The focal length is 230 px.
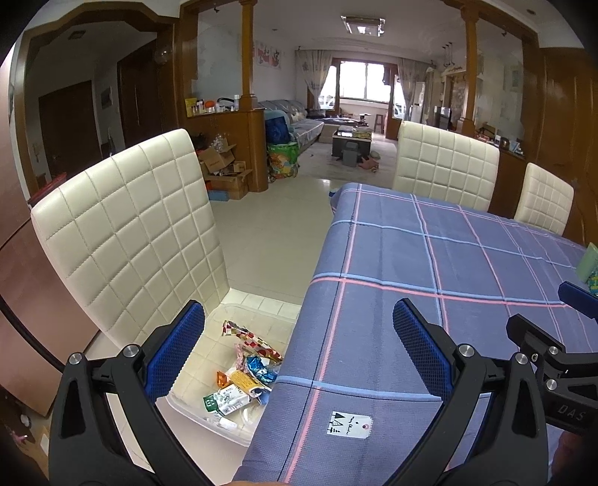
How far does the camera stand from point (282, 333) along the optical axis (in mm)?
599

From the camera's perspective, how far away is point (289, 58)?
13.752 feet

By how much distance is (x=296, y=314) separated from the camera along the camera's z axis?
65.4cm

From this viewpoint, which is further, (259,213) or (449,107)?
(449,107)

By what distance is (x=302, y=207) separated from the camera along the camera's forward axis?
2143mm

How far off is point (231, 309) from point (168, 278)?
0.257 meters

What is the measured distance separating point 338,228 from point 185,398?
1.786 ft

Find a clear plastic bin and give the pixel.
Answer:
(221, 423)

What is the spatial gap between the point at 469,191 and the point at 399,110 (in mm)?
5443

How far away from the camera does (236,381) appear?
0.422 m

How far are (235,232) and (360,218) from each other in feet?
4.826

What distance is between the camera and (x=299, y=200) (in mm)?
2253

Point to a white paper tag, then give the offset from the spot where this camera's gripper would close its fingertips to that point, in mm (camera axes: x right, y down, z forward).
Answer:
(351, 425), offset (54, 150, 39)

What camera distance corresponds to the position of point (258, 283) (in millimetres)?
1387

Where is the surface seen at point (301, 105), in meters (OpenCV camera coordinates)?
(0.078, -3.355, 5.081)

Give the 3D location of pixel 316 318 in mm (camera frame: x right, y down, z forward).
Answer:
(23, 102, 286)

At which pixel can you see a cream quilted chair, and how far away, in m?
(123,232), 0.331 m

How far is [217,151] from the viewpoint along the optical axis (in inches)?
78.77

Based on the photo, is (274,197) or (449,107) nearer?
(274,197)

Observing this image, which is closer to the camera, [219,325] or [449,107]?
[219,325]

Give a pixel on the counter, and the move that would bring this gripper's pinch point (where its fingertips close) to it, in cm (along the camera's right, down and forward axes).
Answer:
(467,262), offset (33.5, 0.9, 23.5)

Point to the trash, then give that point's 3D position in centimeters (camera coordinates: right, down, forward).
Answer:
(242,377), at (-12.2, 29.9, 43.0)
